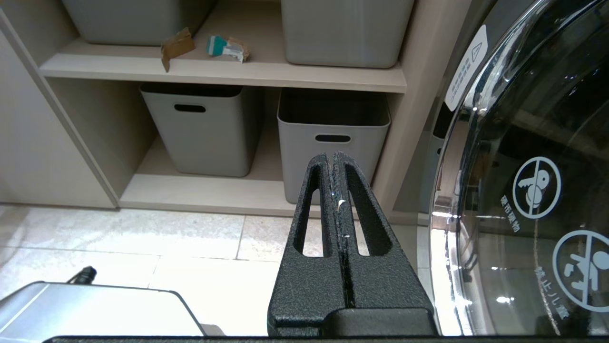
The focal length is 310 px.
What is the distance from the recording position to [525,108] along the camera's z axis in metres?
0.262

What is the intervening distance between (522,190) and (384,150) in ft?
1.493

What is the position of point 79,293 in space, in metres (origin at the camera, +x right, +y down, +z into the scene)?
(-0.342, 0.184, 0.467)

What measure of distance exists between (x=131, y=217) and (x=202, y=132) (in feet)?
1.046

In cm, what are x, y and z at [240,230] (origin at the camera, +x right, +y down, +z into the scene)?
(-16.9, 15.7, 83.3)

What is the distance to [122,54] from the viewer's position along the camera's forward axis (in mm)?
625

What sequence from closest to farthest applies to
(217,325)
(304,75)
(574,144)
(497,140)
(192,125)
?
(574,144)
(497,140)
(304,75)
(217,325)
(192,125)

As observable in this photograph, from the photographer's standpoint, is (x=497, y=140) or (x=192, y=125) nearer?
(x=497, y=140)

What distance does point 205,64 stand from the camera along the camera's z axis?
2.008 ft

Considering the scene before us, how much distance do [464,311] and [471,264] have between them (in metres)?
0.052

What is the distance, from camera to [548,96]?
9.43 inches

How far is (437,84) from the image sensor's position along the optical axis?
1.642ft

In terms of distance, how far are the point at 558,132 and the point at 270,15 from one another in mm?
707

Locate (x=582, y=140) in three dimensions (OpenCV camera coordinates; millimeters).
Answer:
(195, -22, 213)

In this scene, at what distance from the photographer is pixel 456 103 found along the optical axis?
0.355 m

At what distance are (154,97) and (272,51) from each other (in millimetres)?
303

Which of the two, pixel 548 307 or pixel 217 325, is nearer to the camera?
pixel 548 307

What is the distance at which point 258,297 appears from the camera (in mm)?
719

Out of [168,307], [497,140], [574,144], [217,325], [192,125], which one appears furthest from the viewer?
[192,125]

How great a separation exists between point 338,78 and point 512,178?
0.384 m

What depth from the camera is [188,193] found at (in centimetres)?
88.5

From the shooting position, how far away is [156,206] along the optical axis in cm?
87.0

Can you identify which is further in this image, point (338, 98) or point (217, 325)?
point (338, 98)
